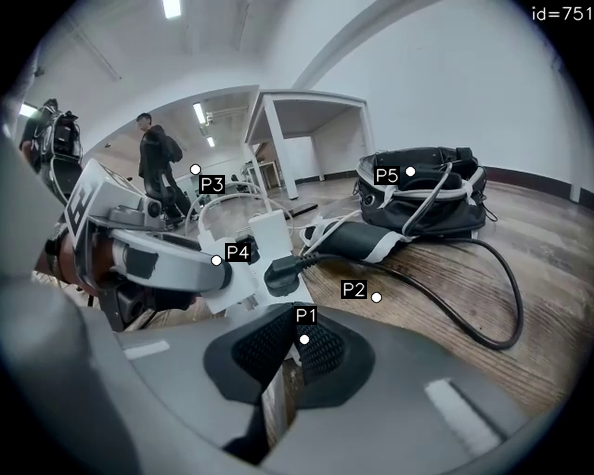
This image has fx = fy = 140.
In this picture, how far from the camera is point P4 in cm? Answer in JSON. {"answer_cm": 9.0}
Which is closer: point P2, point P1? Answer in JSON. {"answer": "point P1"}
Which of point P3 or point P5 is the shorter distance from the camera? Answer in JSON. {"answer": "point P5"}
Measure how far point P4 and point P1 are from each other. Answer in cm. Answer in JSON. {"answer_cm": 8.4}
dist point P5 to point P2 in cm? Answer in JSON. {"answer_cm": 20.7}
